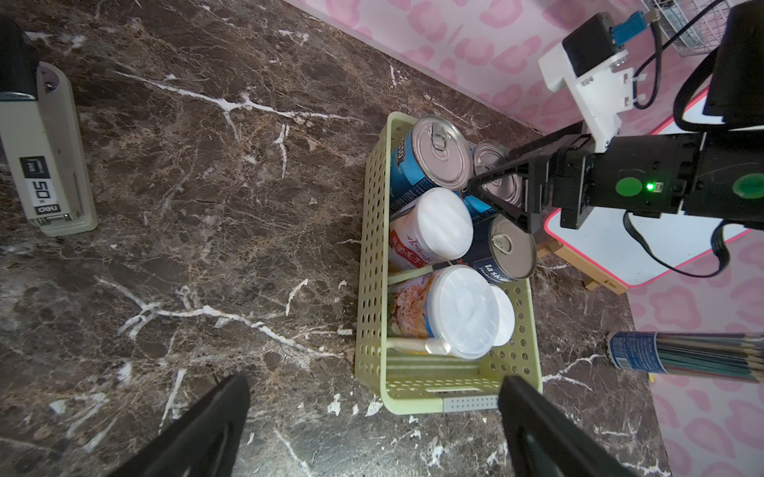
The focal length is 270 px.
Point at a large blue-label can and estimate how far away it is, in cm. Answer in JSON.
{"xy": [431, 159], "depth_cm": 27.0}
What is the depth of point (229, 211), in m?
0.28
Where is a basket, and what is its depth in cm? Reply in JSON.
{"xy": [431, 394], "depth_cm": 25.1}
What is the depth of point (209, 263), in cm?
26.4
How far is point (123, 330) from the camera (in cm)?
22.4
